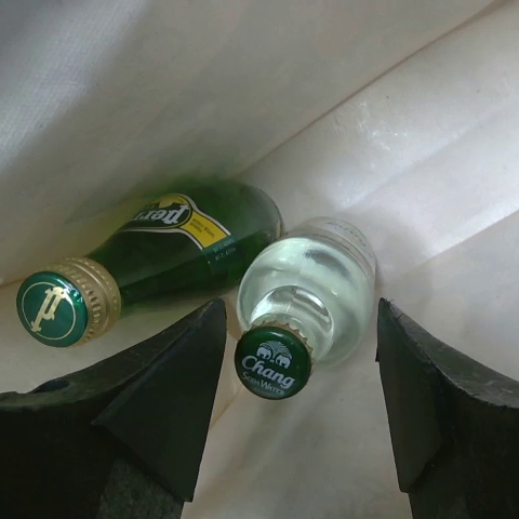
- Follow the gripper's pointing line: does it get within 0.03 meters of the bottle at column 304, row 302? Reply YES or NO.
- YES.
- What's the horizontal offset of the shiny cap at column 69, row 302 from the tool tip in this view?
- My estimate is 2.7 inches left.
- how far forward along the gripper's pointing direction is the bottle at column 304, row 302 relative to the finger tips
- 0.5 inches ahead.
